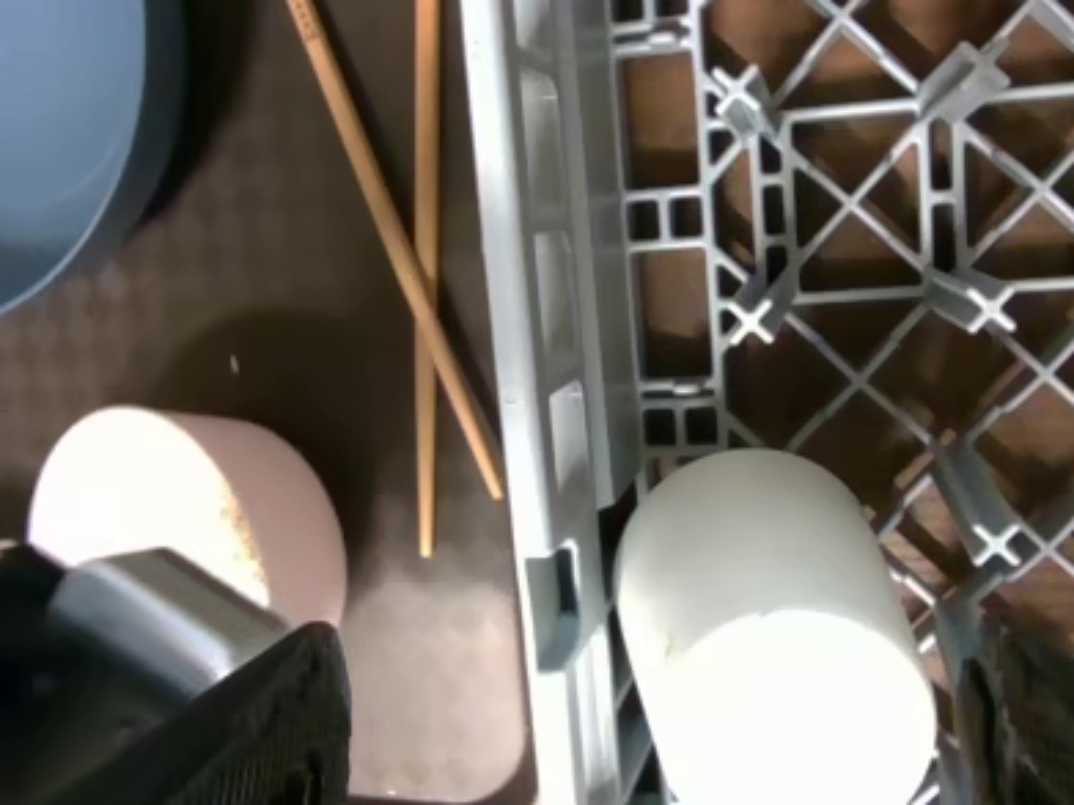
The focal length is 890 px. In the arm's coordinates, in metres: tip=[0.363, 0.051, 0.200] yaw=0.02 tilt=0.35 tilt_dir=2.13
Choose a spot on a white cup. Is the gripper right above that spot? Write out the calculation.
White cup: pixel (762, 616)
Where the gripper would land: (758, 399)
Error right in the image ≈ 0.008 m
Error up in the image ≈ -0.025 m
Image right, in the arm's axes = (cos(yaw), sin(yaw)) = (cos(0.02), sin(0.02)) = (1.000, 0.020)
Image up, in the arm's axes = (-sin(yaw), cos(yaw)) = (-0.020, 1.000)
Move = error right × image right + error up × image up = 0.008 × (1.000, 0.020) + (-0.025) × (-0.020, 1.000) = (0.009, -0.025) m
Goal = tip + move = (0.363, 0.051) + (0.009, -0.025) = (0.372, 0.026) m
Length of the move = √(0.009² + (-0.025)²) = 0.027 m
Lined up (within 0.02 m)? 0.027 ≥ 0.02, so no
